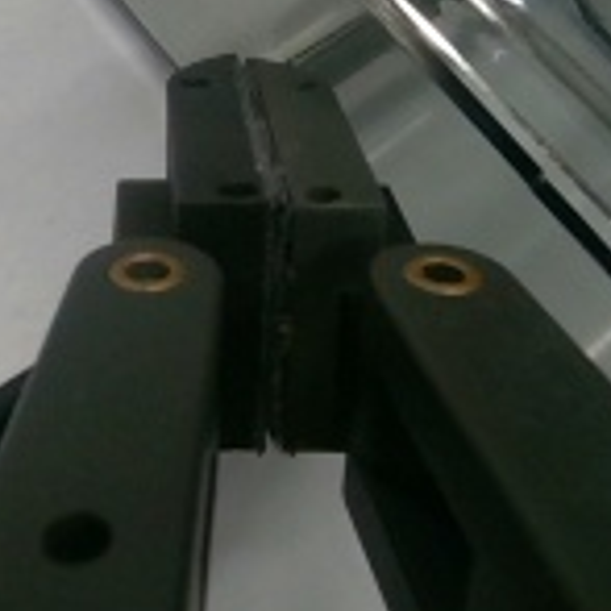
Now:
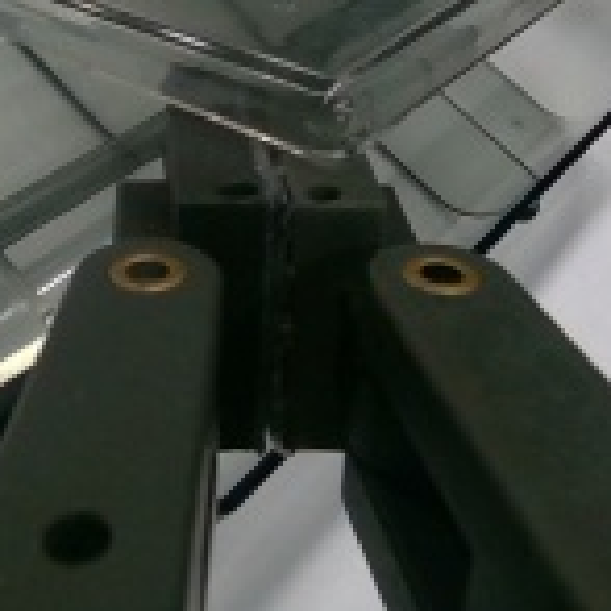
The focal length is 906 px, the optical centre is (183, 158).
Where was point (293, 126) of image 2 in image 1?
moved
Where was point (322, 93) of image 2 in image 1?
moved
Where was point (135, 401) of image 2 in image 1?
on the gripper
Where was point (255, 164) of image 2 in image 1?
on the gripper
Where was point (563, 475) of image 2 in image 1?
on the gripper
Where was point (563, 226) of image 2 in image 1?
out of view
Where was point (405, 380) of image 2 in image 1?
on the gripper
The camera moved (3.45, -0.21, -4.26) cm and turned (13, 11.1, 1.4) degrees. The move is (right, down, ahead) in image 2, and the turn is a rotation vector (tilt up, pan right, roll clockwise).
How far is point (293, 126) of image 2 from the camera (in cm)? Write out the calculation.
Same point in image 1: it moved, so can't triangulate
Depth by eye ≈ 9.4 cm
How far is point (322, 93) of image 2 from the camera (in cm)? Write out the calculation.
Same point in image 1: it moved, so can't triangulate
Depth by eye ≈ 9.2 cm
